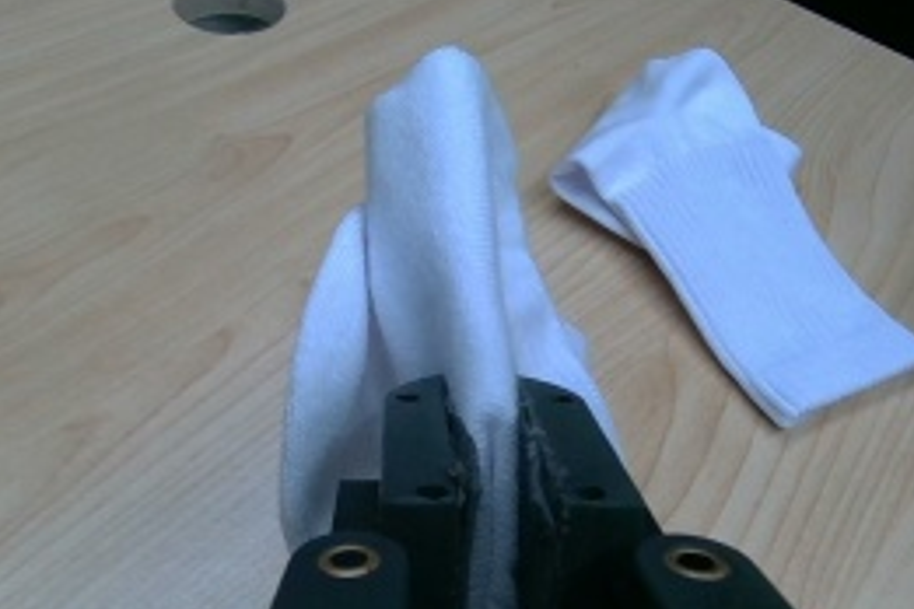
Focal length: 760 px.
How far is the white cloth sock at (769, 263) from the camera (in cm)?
27.3
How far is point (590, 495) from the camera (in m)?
0.077
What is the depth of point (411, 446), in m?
0.085
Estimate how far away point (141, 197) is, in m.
0.262
